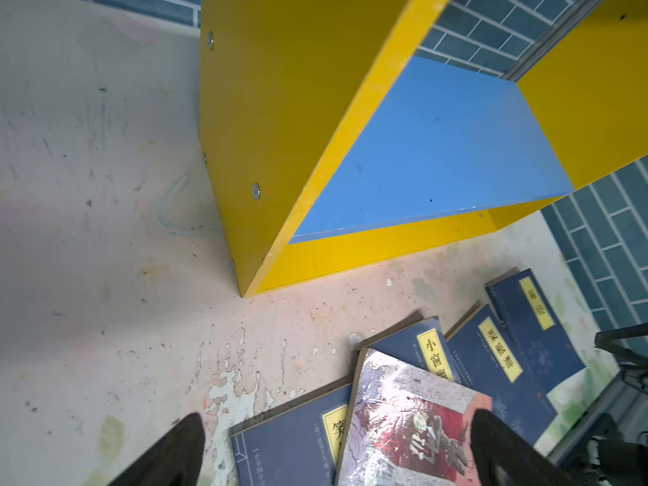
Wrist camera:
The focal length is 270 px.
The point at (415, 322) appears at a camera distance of 35.9 centimeters.
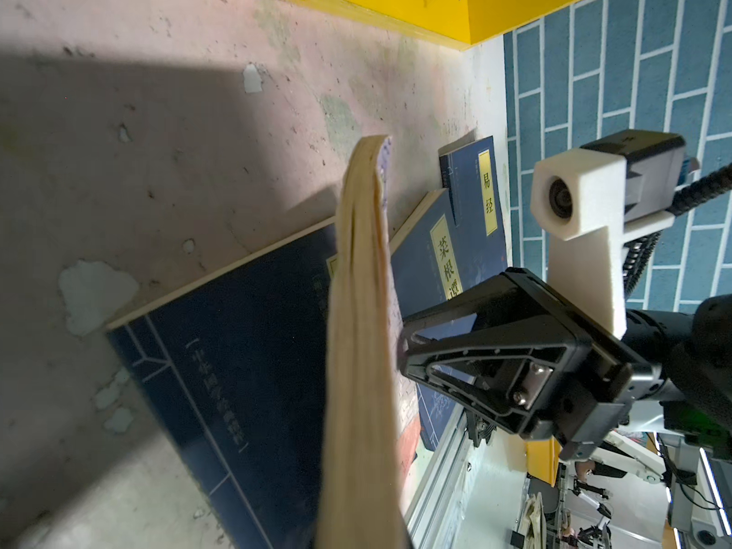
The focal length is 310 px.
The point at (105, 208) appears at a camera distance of 9.4 centimeters.
